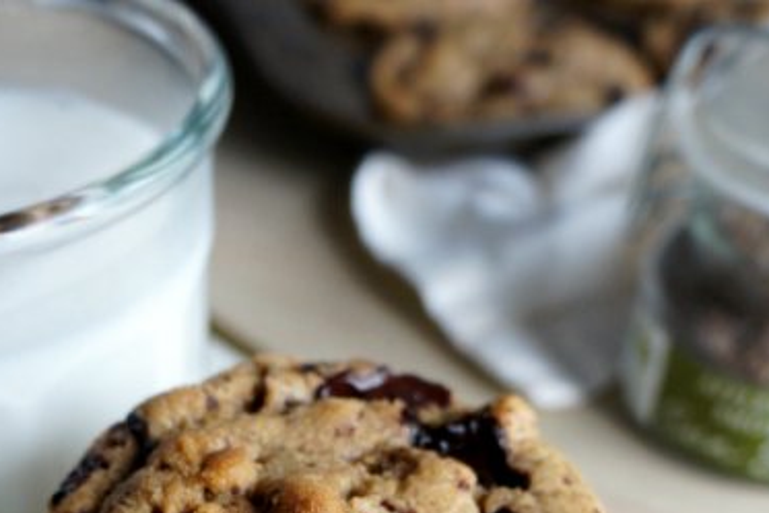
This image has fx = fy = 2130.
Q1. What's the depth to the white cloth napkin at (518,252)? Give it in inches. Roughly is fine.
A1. 19 inches

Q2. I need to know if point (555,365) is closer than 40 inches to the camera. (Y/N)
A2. Y

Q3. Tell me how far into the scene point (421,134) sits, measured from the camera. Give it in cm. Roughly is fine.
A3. 48 centimeters

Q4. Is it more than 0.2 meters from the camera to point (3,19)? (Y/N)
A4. Y

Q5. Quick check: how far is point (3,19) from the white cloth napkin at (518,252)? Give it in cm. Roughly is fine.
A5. 14 centimeters

